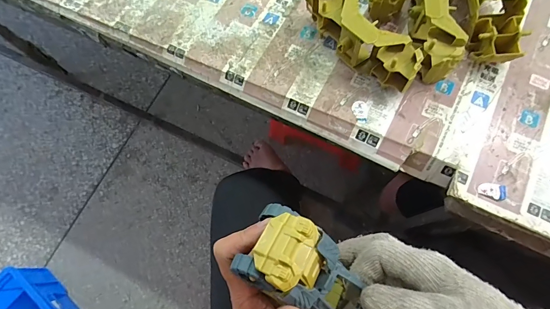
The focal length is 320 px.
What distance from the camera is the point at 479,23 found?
1.209ft

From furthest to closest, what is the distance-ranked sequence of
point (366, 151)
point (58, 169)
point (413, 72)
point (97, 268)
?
point (58, 169) > point (97, 268) > point (366, 151) > point (413, 72)

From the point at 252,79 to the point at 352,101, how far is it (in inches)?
5.31

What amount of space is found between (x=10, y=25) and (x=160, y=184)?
949mm

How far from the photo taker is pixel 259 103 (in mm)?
427

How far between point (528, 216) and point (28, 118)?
158.0 centimetres

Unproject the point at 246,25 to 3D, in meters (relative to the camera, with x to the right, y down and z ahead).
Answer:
(-0.039, -0.184, 0.453)

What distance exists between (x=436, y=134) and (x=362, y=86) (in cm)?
10.8

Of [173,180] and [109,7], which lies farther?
[173,180]

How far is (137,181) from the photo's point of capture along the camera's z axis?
1.15m

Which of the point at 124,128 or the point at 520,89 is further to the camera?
the point at 124,128

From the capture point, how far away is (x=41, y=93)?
1.31 metres

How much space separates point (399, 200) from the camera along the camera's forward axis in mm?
813

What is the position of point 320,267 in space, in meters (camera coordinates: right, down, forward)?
(0.036, 0.088, 0.246)

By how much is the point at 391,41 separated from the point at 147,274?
1.02 metres

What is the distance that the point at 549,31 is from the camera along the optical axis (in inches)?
15.59

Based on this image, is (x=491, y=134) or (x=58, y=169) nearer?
(x=491, y=134)

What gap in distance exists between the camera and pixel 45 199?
3.844 ft

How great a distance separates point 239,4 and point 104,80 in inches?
41.13

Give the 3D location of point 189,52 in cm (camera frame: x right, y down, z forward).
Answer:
(-11.8, -14.2, 44.5)

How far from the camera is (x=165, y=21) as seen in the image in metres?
0.47

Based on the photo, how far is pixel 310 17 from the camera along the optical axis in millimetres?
443

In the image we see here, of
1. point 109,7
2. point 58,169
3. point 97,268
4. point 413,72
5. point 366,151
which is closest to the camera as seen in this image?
point 413,72
